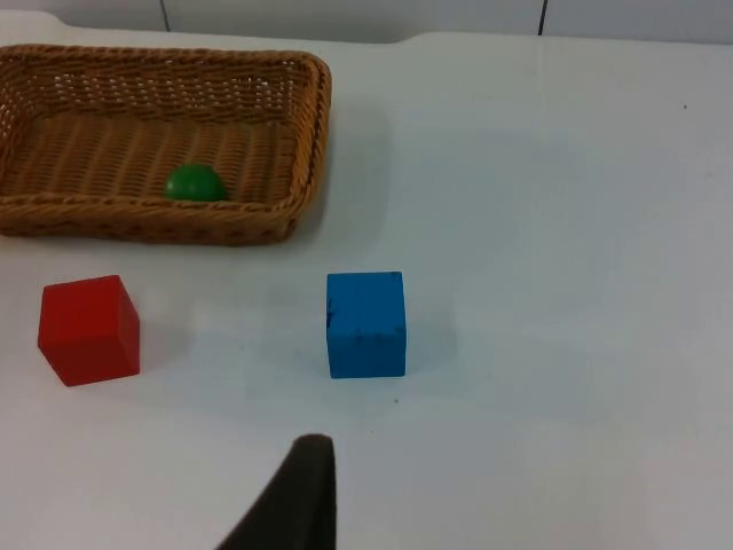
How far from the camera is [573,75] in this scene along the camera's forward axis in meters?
0.677

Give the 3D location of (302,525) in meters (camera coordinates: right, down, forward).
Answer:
(-0.008, 0.028, 0.086)

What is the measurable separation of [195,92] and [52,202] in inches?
6.87

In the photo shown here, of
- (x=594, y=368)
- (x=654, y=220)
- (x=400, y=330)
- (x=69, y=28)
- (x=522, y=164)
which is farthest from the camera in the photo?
(x=69, y=28)

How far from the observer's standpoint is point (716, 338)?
1.563 feet

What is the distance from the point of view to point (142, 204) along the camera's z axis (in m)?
0.484

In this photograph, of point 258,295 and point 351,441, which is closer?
point 351,441

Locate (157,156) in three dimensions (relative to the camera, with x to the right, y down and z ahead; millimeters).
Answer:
(-175, -117, 591)

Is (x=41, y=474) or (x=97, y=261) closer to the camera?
(x=41, y=474)

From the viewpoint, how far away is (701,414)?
1.443 ft

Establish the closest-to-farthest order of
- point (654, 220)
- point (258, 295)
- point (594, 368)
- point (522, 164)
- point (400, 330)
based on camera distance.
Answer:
point (400, 330) → point (594, 368) → point (258, 295) → point (654, 220) → point (522, 164)

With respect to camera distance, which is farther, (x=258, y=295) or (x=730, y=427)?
(x=258, y=295)

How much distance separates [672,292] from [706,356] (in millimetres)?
56

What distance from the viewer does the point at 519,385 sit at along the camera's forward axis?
0.455 metres

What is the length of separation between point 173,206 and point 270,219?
6.9 centimetres

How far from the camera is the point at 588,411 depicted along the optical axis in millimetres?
442

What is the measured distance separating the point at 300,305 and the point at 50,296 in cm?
16.2

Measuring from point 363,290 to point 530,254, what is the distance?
0.506 ft

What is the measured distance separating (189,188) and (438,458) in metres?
0.263

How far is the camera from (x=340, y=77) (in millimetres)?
683

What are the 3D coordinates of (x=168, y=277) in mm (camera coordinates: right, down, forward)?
(-146, -13, 521)

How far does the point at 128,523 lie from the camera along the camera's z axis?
402 mm

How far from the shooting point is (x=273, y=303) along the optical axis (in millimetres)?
503
